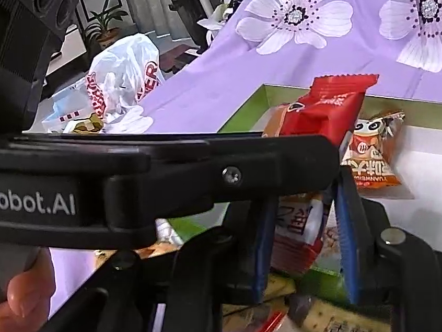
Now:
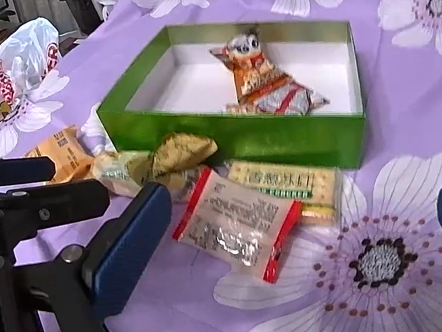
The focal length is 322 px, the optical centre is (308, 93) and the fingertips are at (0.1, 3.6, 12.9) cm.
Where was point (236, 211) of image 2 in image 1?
out of view
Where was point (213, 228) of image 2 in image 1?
out of view
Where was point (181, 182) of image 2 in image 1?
[242, 323]
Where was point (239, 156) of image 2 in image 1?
[324, 296]
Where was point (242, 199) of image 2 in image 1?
out of view
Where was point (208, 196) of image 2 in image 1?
out of view
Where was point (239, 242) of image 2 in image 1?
out of view
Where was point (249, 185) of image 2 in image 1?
out of view
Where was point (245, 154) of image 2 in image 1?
[333, 294]
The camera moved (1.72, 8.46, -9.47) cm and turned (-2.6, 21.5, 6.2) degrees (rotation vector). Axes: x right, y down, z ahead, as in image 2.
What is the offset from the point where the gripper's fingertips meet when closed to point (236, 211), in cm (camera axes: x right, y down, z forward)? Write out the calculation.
Same point in image 1: out of view, so can't triangulate
Depth ≈ 24.1 cm
Right of the camera ≈ -5.8 cm
Down from the camera ≈ 9.5 cm
From the fingertips = (right, down, depth) - fingertips = (-5.8, 9.5, 24.1) - (0.1, 3.6, 12.9) = (-5.9, 5.9, 11.2) cm
If I closed now, would that point be between the fingertips? no
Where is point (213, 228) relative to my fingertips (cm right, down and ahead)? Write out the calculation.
Same point in image 1: out of view, so can't triangulate
Depth ≈ 23.3 cm
Right of the camera ≈ -7.6 cm
Down from the camera ≈ 10.8 cm
From the fingertips = (right, down, depth) - fingertips = (-7.6, 10.8, 23.3) - (0.1, 3.6, 12.9) = (-7.7, 7.2, 10.4) cm
If I closed now, would that point be between the fingertips? no
